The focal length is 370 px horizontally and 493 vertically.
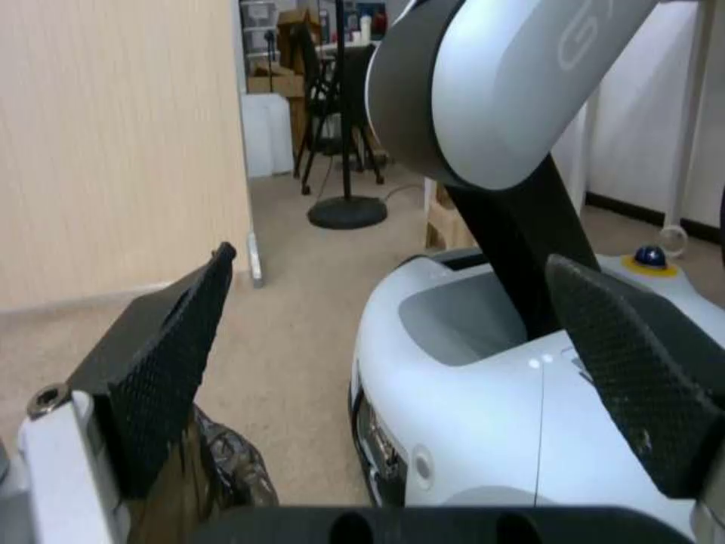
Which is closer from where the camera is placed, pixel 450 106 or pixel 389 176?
pixel 450 106

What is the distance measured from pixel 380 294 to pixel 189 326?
0.531m

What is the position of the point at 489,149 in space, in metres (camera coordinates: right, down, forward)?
(0.109, -0.080, 0.315)

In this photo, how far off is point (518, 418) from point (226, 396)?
62.5cm

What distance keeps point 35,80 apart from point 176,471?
3.802 ft

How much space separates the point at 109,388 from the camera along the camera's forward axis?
0.222 feet

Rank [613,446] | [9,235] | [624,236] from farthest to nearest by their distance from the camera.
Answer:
[624,236]
[9,235]
[613,446]

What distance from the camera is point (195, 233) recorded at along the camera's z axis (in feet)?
4.038

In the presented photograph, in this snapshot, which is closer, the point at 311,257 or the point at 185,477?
the point at 185,477

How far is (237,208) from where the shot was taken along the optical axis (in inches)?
49.32

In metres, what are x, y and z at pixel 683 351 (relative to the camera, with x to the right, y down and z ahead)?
(0.067, 0.012, 0.075)

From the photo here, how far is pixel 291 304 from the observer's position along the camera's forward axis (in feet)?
3.662

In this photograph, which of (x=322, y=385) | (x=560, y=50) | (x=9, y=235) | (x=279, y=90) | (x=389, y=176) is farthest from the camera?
(x=279, y=90)

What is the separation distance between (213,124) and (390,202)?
107.4 cm

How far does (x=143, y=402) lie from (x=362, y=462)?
0.510 metres

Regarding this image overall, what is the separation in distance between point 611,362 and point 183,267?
1342 millimetres

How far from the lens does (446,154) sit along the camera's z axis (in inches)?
13.25

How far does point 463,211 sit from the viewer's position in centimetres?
53.6

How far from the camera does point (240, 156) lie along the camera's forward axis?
1.221 meters

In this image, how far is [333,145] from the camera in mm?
3076

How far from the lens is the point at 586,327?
0.321 feet

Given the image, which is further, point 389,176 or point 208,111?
point 389,176

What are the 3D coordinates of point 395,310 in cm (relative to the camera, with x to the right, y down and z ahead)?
(4.7, 4.2, 54.5)
